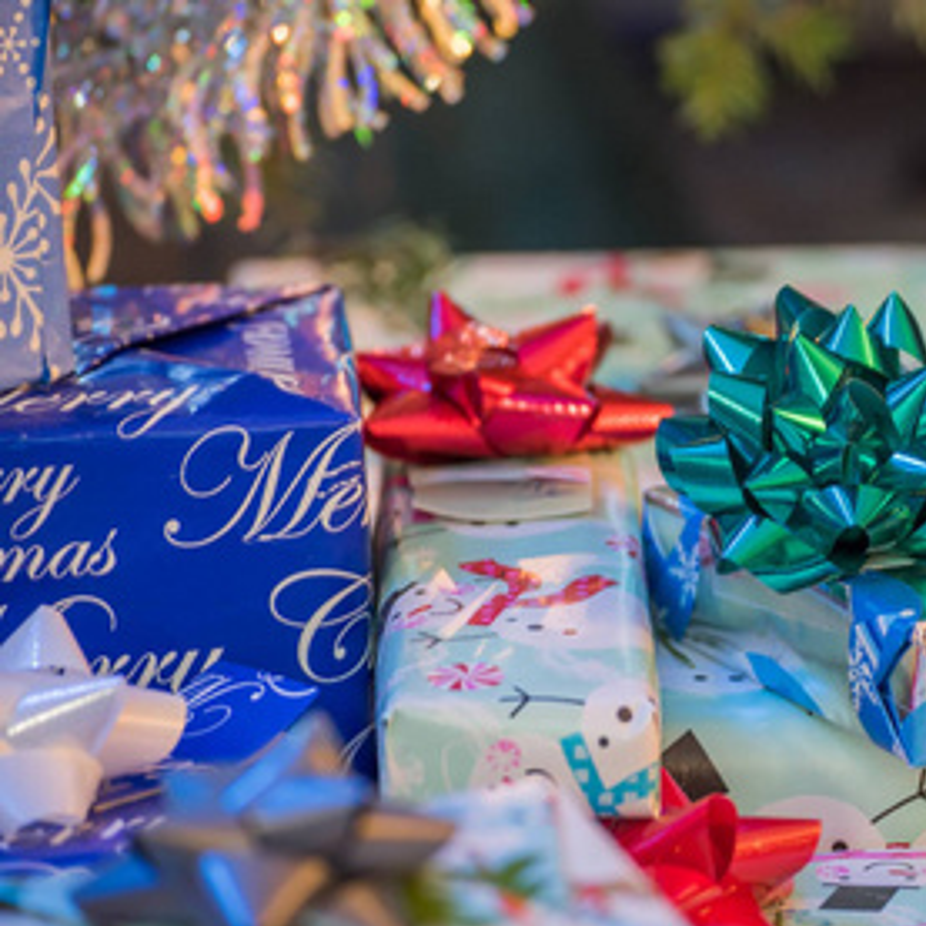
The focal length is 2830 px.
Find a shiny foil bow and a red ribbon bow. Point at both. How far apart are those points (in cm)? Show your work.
Shiny foil bow: pixel (854, 449), depth ~ 62.7 cm
Red ribbon bow: pixel (499, 392), depth ~ 70.6 cm
Difference in the image plane ~ 8.7 cm
Depth difference = 70.6 - 62.7 = 7.9 cm
Distance = sqrt(difference in the image plane**2 + depth difference**2) = sqrt(8.7**2 + 7.9**2) = 11.8 cm
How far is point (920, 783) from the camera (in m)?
0.64
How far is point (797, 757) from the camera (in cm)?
63.8
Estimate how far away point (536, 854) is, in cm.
51.1
